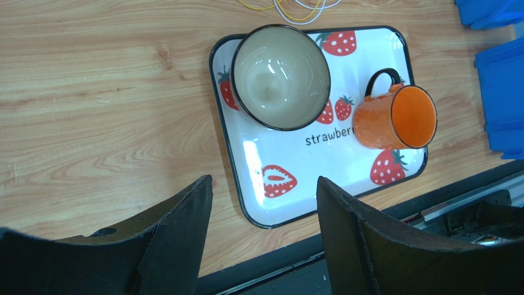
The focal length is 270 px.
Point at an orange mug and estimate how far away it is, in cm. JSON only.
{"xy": [406, 105], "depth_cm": 39.2}
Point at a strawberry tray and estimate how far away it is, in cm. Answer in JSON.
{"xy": [279, 159], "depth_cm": 38.4}
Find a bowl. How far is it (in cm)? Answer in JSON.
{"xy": [281, 79], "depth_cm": 37.5}
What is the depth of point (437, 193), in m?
0.503
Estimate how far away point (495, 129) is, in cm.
54.2
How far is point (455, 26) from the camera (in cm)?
54.1
